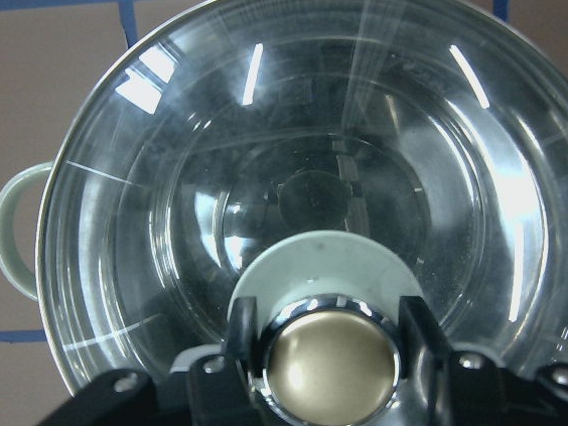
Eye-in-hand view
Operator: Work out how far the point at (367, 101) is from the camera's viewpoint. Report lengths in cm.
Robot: Close to 24.0 centimeters.
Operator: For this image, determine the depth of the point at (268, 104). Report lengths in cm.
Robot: It's 24.0 centimeters away.
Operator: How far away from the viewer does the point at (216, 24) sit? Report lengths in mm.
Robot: I'd estimate 191 millimeters.
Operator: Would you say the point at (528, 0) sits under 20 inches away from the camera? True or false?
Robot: true
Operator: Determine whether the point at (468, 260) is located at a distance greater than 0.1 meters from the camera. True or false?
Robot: true
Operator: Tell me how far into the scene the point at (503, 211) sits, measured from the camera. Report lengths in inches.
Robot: Maybe 8.9 inches.
